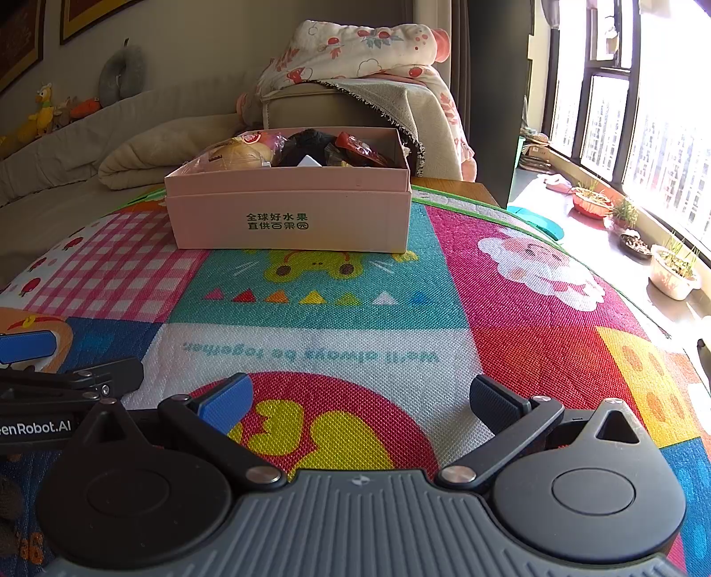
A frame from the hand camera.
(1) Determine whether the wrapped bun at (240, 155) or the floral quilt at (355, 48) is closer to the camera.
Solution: the wrapped bun
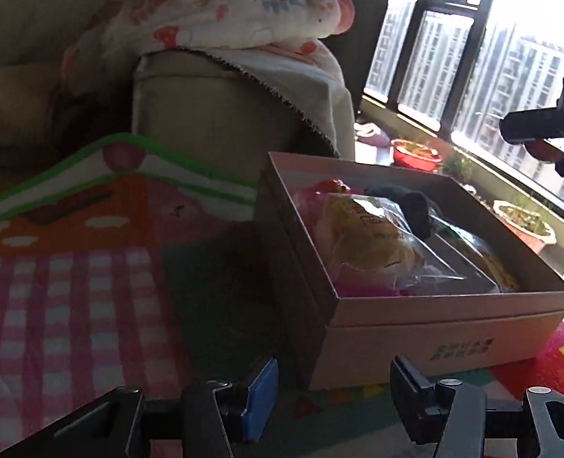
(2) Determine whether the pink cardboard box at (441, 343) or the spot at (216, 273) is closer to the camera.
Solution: the pink cardboard box at (441, 343)
